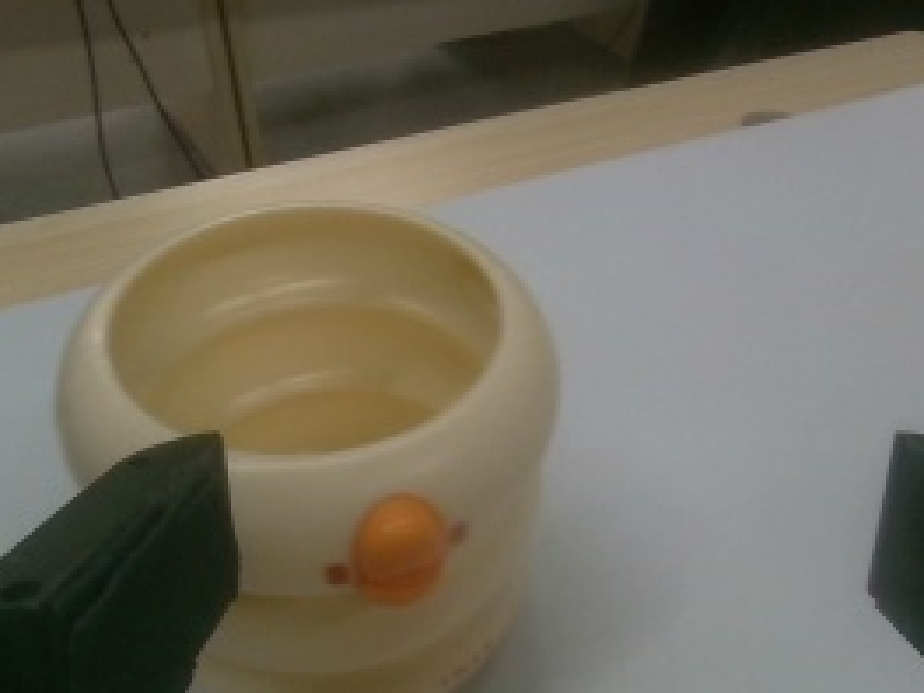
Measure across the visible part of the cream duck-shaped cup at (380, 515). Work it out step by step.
Physical span ≈ 12.3 cm
Opposite edges: (208, 227), (474, 671)
Span in pixels = √((474 - 208)² + (671 - 227)²) = 518 px
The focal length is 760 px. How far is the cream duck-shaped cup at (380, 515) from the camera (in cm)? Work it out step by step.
Distance = focal length × physical span / span in pixels = 760 × 12.3 / 518 = 18.0 cm
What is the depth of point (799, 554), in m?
0.237
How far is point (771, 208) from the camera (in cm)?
37.6
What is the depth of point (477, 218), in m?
0.354
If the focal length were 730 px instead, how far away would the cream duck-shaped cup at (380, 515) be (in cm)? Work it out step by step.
Distance = focal length × physical span / span in pixels = 730 × 12.3 / 518 = 17.3 cm
